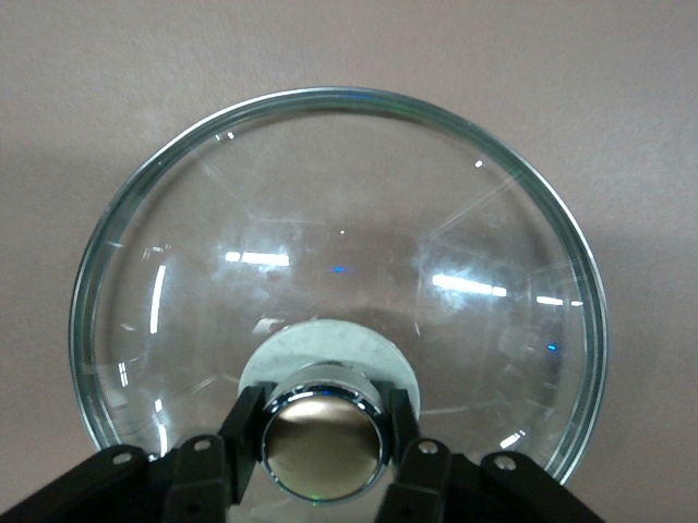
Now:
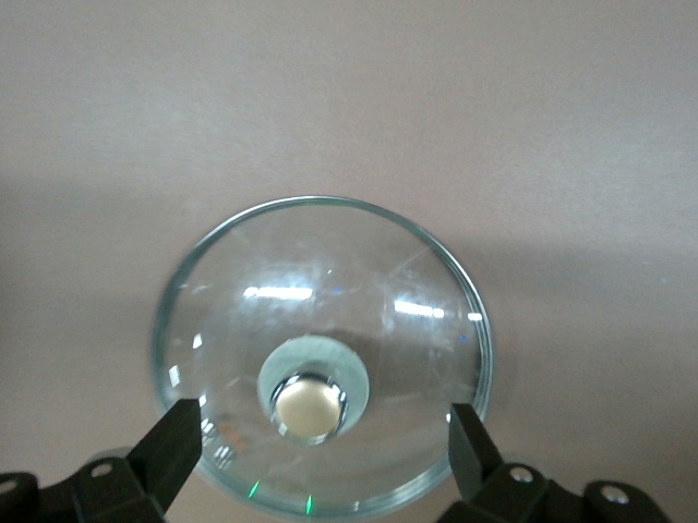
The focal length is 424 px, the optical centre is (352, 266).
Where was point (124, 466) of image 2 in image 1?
on the gripper
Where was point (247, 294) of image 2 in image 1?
[221, 252]
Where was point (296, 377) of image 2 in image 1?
[302, 392]
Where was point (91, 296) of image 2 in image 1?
out of view
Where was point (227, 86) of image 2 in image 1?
out of view
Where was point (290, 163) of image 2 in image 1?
[293, 42]
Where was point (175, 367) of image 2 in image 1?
[114, 362]
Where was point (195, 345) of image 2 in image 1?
[146, 331]
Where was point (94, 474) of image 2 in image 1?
on the gripper
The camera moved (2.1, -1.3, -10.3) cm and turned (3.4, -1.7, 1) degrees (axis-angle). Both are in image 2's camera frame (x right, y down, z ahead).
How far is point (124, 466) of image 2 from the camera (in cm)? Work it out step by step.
Match in image 1: it moves with the camera, so can't triangulate
Depth: about 10.6 cm
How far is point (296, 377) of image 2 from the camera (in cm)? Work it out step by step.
Match in image 1: (302, 392)
Lens distortion: small
Corrected for the turn = (302, 392) rotated by (-3.4, 1.7, -1) degrees = (316, 420)
Parallax in y = 420 - 377 = 43 px
Pixels from centre = 420 - 266 = 154 px
Depth = (focal length * move down - pixels from centre * move ahead) / parallax = (424 * (-1.3) - 154 * (-10.3)) / 43 = (-551.2 - (-1586.2)) / 43 = 1035 / 43 = 24.1 cm
